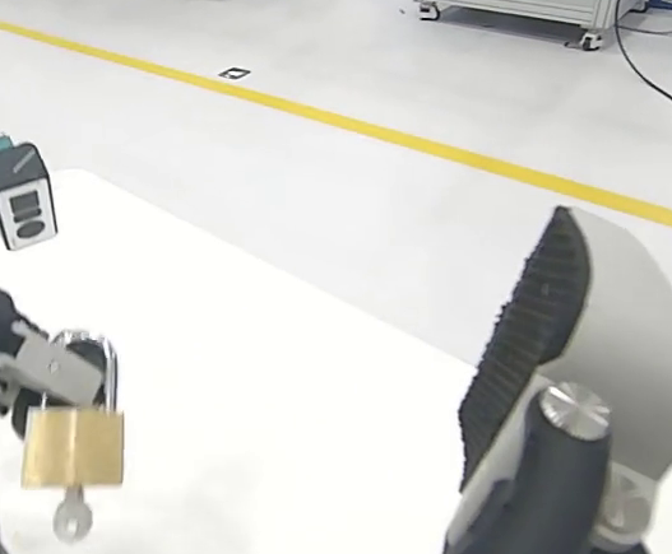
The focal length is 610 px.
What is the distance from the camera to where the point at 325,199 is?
200.9 cm

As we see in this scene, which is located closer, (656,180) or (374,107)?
(656,180)

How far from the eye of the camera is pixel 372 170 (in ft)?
7.038

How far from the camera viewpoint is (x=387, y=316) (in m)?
1.615

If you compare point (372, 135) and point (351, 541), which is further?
point (372, 135)

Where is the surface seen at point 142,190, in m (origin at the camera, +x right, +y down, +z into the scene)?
(-0.643, -0.300, 2.028)

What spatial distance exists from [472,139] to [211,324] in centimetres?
193.6

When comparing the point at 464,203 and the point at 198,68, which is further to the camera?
the point at 198,68

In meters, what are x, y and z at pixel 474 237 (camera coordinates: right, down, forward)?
(0.402, -0.120, 1.873)

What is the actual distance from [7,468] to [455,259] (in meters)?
1.493

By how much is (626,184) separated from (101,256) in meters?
1.891

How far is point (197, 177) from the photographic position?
6.884 feet

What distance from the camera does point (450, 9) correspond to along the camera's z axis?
346.3cm

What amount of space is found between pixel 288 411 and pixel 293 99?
7.437ft

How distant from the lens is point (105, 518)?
0.416m

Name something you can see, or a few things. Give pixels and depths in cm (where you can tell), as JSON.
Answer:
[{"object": "padlock", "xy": [72, 447], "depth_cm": 24.4}, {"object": "small silver key", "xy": [72, 518]}]

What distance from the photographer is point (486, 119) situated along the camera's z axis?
96.29 inches

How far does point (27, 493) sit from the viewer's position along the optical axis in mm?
430
